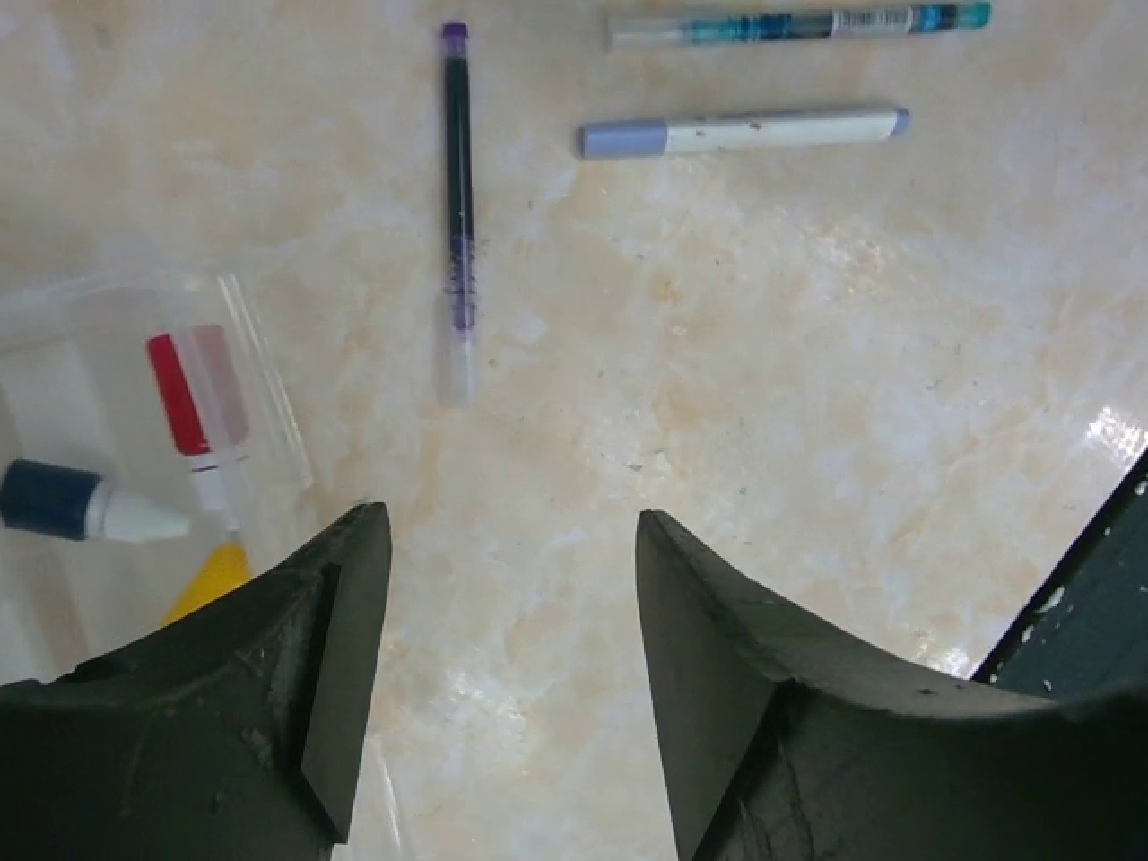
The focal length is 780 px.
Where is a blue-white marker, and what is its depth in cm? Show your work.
Pixel: (637, 139)
Edge pixels: (579, 142), (909, 123)
Size in the image = sqrt((909 - 579)^2 + (142 - 123)^2) = 331 px
True size ≈ 12.5 cm
Distance = focal length * true size / size in the image = 780 * 12.5 / 331 = 29.5 cm
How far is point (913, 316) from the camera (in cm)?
31.0
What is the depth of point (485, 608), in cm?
32.5
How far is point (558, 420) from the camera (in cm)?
31.3
